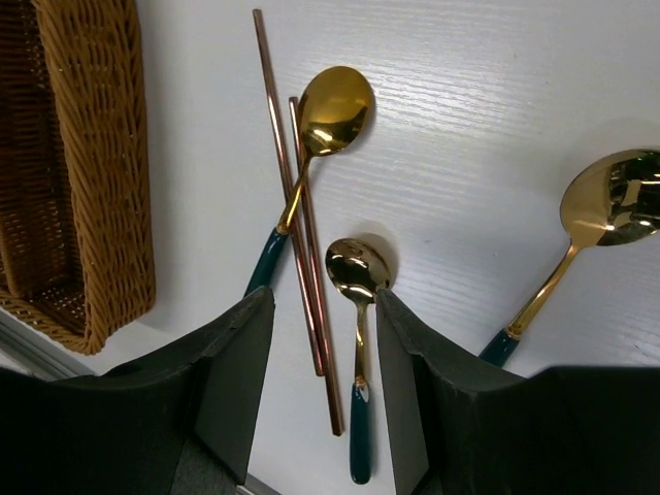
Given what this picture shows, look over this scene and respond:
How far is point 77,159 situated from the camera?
9.71 inches

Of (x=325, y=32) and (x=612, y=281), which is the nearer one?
(x=612, y=281)

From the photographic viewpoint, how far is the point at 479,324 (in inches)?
8.43

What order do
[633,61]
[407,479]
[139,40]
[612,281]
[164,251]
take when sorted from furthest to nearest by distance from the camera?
[164,251]
[139,40]
[612,281]
[633,61]
[407,479]

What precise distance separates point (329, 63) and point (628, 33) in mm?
130

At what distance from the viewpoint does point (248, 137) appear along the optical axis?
0.252 meters

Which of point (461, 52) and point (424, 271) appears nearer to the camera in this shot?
point (461, 52)

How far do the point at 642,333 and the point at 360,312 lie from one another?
14.0cm

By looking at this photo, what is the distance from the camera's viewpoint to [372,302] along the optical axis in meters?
0.233

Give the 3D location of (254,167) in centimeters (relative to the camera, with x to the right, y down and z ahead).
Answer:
(-5.4, -4.9, 25.7)

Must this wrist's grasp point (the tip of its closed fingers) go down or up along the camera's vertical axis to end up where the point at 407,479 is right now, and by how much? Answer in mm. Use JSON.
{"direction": "down", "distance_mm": 30}

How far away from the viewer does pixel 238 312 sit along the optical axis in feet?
0.379

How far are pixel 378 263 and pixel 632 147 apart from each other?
0.122 metres

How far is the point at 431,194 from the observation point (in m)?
0.206

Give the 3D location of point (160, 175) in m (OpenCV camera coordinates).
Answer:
(-0.135, -0.052, 0.304)

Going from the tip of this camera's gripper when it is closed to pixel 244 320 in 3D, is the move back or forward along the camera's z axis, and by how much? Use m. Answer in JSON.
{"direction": "back", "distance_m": 0.041}

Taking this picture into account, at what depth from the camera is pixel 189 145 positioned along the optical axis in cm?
28.0

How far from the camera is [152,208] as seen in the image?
1.051 feet

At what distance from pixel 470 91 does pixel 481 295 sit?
10.0 centimetres

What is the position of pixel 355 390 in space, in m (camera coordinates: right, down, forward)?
(0.010, 0.095, 0.263)

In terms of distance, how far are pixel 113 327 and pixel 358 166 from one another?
236 millimetres

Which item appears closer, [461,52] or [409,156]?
[461,52]

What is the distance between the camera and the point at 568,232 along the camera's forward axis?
0.584ft

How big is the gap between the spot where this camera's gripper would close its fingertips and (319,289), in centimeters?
11.1

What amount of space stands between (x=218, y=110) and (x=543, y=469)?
0.265 meters

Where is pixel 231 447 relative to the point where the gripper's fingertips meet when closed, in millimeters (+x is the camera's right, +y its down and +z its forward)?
(-19, 28, -55)

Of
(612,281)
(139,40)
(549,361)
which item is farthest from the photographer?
(139,40)
